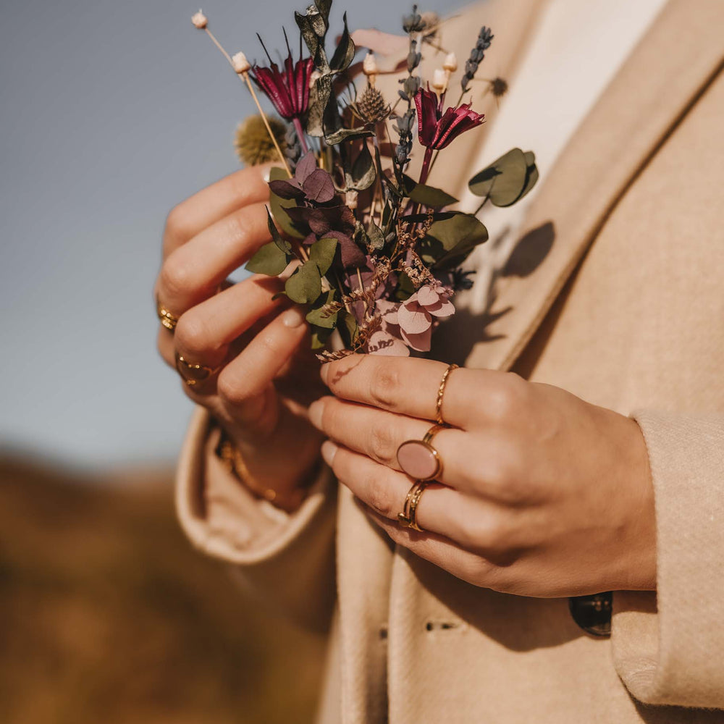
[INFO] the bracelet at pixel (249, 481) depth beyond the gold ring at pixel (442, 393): 178 millimetres
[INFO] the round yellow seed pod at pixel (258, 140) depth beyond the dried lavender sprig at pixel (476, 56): 60 millimetres
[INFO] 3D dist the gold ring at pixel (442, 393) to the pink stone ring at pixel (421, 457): 23 millimetres
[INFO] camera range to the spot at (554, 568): 229 millimetres
